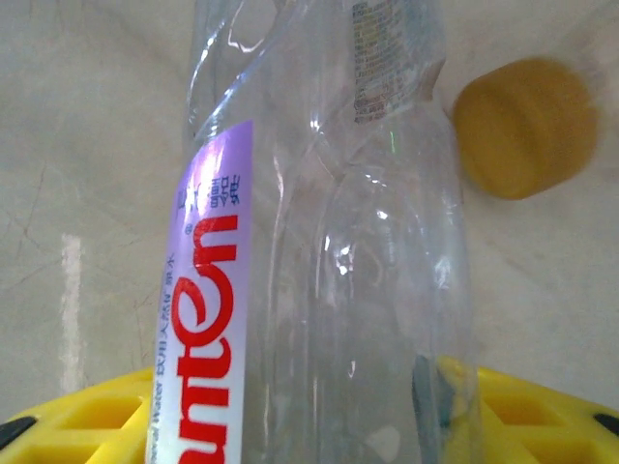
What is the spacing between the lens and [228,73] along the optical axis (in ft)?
0.471

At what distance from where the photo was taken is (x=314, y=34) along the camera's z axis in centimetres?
15.3

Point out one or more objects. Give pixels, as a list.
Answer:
- clear bottle [329,243]

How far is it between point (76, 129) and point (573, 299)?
0.180 m

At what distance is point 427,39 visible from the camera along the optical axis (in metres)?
0.156

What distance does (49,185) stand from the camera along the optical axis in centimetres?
12.2

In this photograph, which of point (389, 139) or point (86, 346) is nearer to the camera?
point (86, 346)

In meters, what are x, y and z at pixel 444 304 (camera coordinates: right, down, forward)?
(0.046, 0.024, 0.125)

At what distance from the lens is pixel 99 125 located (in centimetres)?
13.0

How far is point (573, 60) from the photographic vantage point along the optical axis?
0.532 ft

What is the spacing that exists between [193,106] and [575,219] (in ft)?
0.481

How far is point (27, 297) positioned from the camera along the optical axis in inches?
4.37

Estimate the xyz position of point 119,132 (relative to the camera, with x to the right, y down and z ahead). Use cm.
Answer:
(-6.4, -3.4, 13.0)

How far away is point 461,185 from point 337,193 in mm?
47

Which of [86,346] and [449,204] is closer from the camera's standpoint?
[86,346]

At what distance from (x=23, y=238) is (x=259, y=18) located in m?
0.117

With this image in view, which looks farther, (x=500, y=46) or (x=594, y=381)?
(x=500, y=46)

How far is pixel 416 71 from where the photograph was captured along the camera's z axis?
15.1cm
